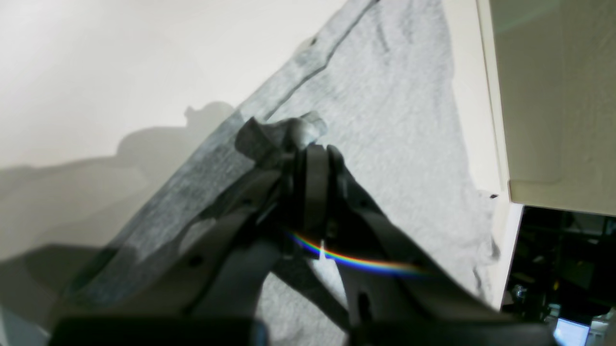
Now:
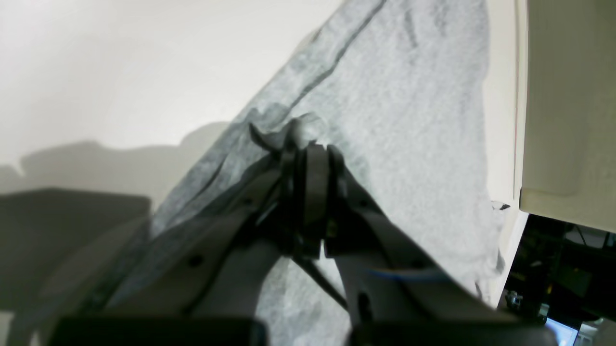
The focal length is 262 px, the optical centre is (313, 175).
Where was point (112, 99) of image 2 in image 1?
[175, 90]
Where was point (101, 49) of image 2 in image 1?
[169, 57]
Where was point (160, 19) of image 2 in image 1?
[204, 37]
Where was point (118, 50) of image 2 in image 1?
[179, 57]
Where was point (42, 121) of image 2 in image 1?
[134, 103]
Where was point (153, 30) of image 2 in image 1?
[200, 45]
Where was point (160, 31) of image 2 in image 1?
[204, 45]
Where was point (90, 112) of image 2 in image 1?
[162, 98]
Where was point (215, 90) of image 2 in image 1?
[240, 85]
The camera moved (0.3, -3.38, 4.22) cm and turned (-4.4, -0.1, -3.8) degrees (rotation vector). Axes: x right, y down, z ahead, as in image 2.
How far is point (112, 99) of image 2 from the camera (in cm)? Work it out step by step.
Match in image 1: (175, 90)
Lens distortion: small
With the camera's turn undone = (175, 90) rotated by (4.4, 0.1, 3.8) degrees = (178, 58)
Shift in x = 178 - 112 = 66 px
Pixels from centre = 178 - 313 = -135 px
Depth = (focal length * move right - pixels from centre * move ahead) / shift = (262 * 0.3 - (-135) * 4.22) / 66 = (78.6 - (-569.7)) / 66 = 648.3 / 66 = 9.8 cm
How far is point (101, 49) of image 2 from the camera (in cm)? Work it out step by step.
Match in image 1: (169, 57)
Lens distortion: small
With the camera's turn undone = (169, 57) rotated by (4.4, 0.1, 3.8) degrees = (173, 22)
Shift in x = 173 - 101 = 72 px
Pixels from centre = 173 - 313 = -140 px
Depth = (focal length * move right - pixels from centre * move ahead) / shift = (262 * 0.3 - (-140) * 4.22) / 72 = (78.6 - (-590.8)) / 72 = 669.4 / 72 = 9.3 cm
